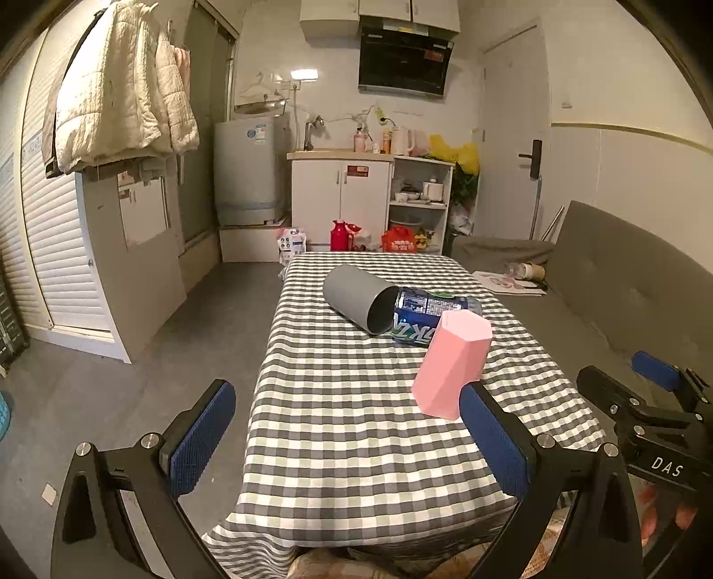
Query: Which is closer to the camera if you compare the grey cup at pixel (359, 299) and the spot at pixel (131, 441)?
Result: grey cup at pixel (359, 299)
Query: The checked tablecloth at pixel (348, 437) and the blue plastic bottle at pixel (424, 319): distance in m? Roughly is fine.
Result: 0.16
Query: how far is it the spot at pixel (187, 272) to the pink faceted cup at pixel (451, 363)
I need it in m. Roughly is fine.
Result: 1.68
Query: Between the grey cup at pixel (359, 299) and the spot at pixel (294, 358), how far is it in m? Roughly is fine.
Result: 0.11
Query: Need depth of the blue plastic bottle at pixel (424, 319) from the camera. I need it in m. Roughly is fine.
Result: 0.32
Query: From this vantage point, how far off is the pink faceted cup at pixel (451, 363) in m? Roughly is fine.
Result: 0.22
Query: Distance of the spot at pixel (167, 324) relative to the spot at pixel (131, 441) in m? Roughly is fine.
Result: 0.73
